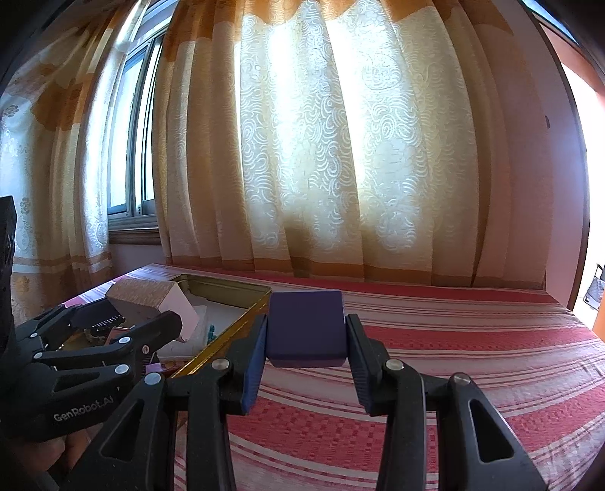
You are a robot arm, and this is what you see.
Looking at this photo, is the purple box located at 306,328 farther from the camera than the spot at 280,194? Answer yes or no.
No.
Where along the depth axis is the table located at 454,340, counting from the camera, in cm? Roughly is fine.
27 cm.
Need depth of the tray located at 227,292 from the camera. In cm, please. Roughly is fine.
38 cm.
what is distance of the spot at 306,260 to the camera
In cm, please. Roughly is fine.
53 cm.
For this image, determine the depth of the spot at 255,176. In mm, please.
461 mm.
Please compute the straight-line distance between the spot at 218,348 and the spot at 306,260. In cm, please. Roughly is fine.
35 cm.
